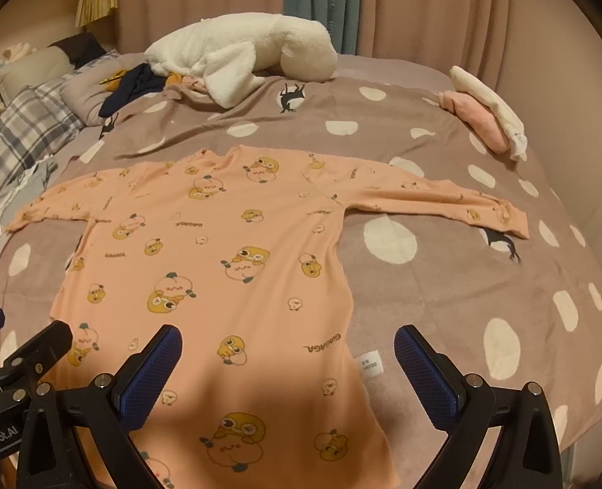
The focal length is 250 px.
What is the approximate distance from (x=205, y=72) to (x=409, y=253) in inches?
23.04

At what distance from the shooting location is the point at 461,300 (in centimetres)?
21.1

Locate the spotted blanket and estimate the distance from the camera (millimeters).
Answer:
(446,285), 223 millimeters

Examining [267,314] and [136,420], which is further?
[267,314]

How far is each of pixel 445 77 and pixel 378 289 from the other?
4.058 feet

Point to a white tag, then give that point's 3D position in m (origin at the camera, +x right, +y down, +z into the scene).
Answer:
[370, 365], at (0.052, 0.089, 0.166)

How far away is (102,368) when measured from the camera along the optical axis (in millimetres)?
142

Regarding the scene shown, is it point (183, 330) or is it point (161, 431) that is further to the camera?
point (183, 330)

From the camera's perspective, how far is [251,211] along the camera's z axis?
276 mm

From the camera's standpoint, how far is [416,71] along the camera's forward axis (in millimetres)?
810

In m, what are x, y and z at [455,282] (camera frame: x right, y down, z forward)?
(0.161, 0.038, 0.225)

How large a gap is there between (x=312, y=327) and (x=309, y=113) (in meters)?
0.450

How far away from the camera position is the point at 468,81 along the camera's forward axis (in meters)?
0.427

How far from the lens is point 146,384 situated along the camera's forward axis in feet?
0.214

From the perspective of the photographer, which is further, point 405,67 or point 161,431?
point 405,67

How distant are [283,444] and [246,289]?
0.419 feet

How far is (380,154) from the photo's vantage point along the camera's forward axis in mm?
393

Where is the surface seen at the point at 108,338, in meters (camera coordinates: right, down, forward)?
(-0.167, 0.081, 0.161)

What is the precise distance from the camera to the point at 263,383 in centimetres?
15.5
